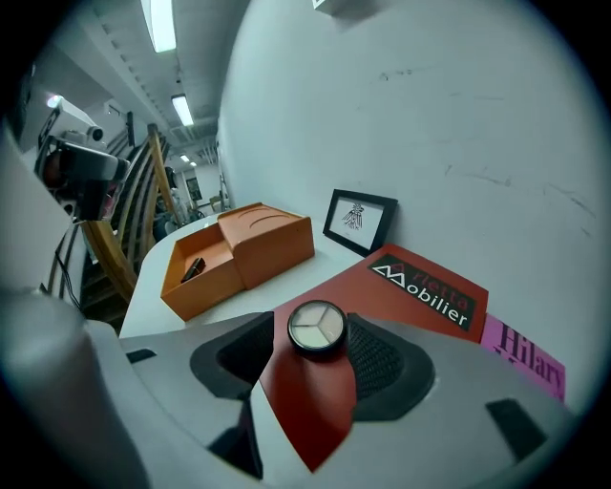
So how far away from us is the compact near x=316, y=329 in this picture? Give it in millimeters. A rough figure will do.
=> 105 millimeters
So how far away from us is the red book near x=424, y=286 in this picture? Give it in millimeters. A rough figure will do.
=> 141 millimeters
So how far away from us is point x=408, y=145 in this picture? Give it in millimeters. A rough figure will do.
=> 164 millimeters
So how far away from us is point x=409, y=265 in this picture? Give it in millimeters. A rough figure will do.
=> 175 millimeters
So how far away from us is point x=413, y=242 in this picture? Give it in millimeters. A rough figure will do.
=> 209 millimeters
